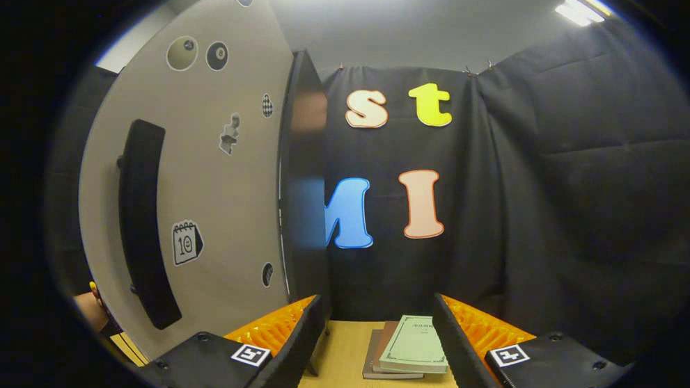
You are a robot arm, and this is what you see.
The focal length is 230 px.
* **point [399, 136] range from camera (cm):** 82.2
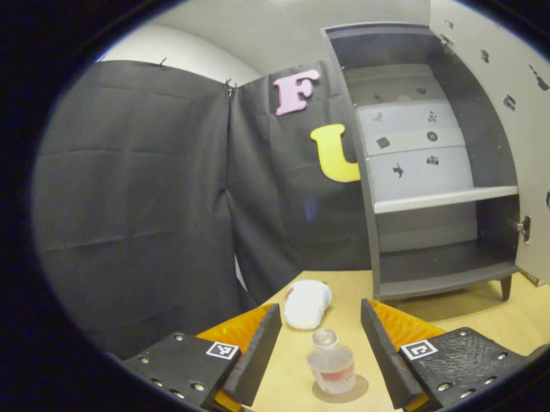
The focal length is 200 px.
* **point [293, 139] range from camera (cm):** 96.7
